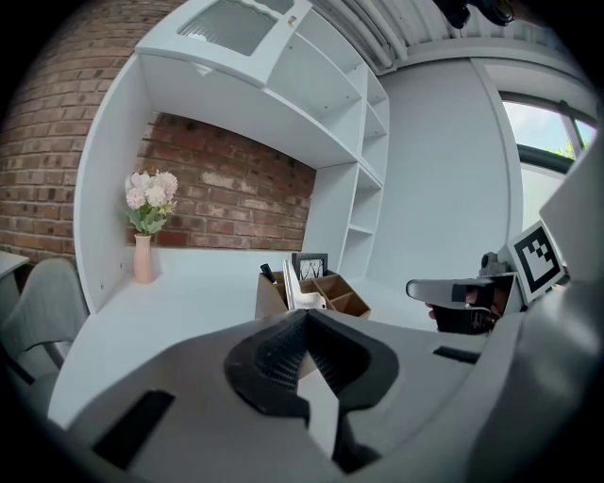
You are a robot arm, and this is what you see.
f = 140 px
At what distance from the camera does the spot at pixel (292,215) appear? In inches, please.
29 in.
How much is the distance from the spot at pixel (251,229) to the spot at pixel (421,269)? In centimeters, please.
81 cm.
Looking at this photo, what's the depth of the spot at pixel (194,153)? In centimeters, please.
40 cm.
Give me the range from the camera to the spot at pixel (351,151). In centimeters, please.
46 cm.
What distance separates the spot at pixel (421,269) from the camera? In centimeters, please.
56 cm.
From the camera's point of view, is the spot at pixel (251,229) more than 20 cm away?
Yes.
